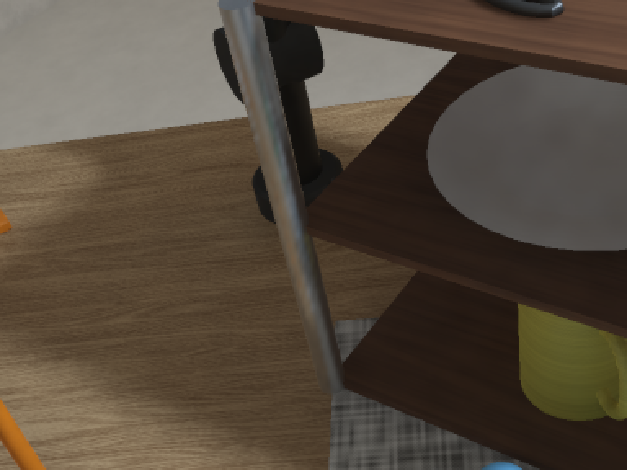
Q1. Which one is less deep in the scene, the plate at column 595, row 160 or the spot at pixel column 302, row 159?
(a) the spot at pixel column 302, row 159
(b) the plate at column 595, row 160
A1. (b)

Q2. Could you estimate how far the spot at pixel column 562, row 56 is from the camera?
(a) 410 millimeters
(b) 892 millimeters
(c) 605 millimeters
(d) 278 millimeters
A2. (a)

Q3. What's the depth of the spot at pixel column 582, row 121 in this frame?
(a) 84 millimeters
(b) 322 millimeters
(c) 628 millimeters
(d) 165 millimeters
A3. (c)

Q4. For this image, is the spot at pixel column 219, row 363 less than 350 millimeters away from the camera?
(a) No
(b) Yes
A4. (a)

Q5. Determine whether the spot at pixel column 289, row 67 is positioned farther from the camera than the spot at pixel column 118, row 105.
(a) No
(b) Yes
A5. (a)

Q6. How far is the spot at pixel column 582, row 121 to the plate at column 595, row 160?
(a) 22 millimeters
(b) 45 millimeters
A6. (b)

